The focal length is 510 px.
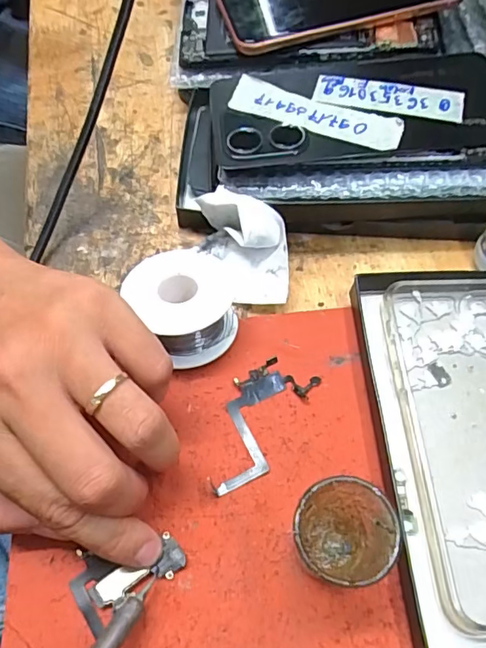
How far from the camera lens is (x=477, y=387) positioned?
0.247 m

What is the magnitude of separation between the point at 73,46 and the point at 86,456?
33.2 centimetres

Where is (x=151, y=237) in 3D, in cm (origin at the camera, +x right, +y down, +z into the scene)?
(-5.4, -5.0, 30.4)

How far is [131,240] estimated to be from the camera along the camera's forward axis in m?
0.302

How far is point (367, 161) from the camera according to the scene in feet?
0.904

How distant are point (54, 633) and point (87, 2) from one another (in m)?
0.436

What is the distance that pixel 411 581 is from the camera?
205 mm

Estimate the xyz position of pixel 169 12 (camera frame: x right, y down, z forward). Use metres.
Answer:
(-0.056, -0.234, 0.403)

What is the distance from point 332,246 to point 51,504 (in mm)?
202

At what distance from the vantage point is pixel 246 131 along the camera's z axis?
0.279 metres

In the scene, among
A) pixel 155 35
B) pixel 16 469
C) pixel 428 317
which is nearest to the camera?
pixel 16 469

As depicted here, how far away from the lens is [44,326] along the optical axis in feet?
0.610

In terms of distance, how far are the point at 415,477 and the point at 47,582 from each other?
16.5 cm

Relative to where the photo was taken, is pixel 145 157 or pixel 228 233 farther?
pixel 145 157

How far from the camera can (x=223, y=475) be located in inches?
9.02

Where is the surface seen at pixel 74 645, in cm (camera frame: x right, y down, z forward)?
(-6.8, 13.0, 19.5)

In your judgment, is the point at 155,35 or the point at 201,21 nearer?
the point at 201,21

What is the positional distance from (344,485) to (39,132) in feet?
0.981

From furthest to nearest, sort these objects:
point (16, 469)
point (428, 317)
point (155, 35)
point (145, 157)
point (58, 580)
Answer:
point (155, 35)
point (145, 157)
point (428, 317)
point (58, 580)
point (16, 469)

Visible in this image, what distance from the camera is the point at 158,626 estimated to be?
19.8 cm

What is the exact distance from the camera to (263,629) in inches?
7.77

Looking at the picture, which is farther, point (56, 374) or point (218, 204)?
point (218, 204)

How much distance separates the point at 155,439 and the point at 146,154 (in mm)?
215
